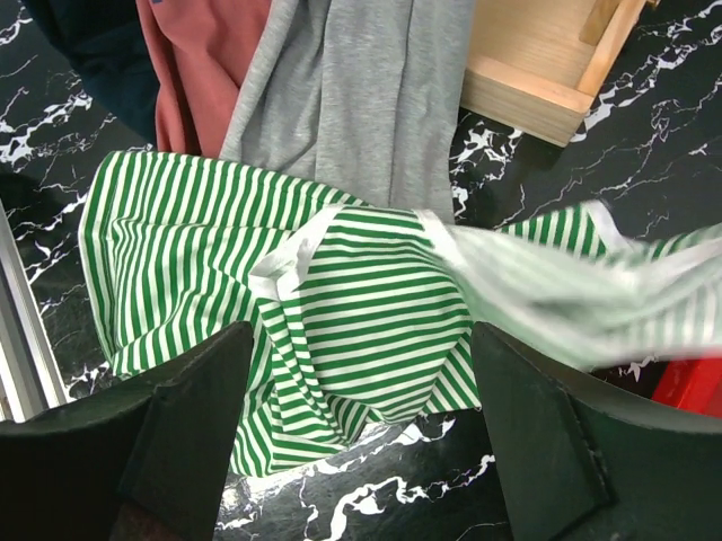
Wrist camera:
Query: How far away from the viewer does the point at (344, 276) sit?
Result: 0.292 metres
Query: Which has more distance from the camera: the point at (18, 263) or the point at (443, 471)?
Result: the point at (18, 263)
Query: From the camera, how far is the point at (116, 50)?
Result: 0.369 metres
